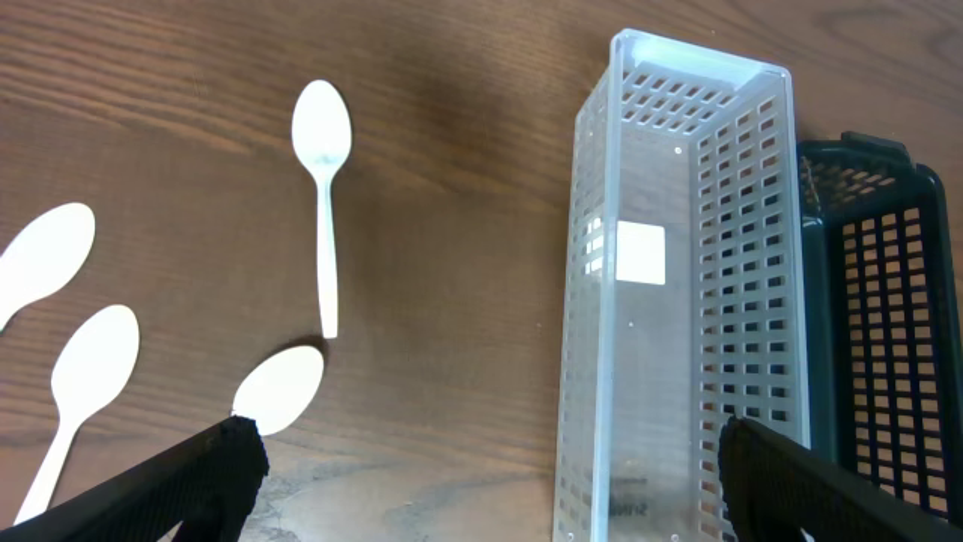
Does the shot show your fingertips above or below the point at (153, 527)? above
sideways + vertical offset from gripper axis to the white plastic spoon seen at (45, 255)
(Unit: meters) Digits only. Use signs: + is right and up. -0.256, -0.043
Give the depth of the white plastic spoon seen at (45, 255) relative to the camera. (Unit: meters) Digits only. 0.282
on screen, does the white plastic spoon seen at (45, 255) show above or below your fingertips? above
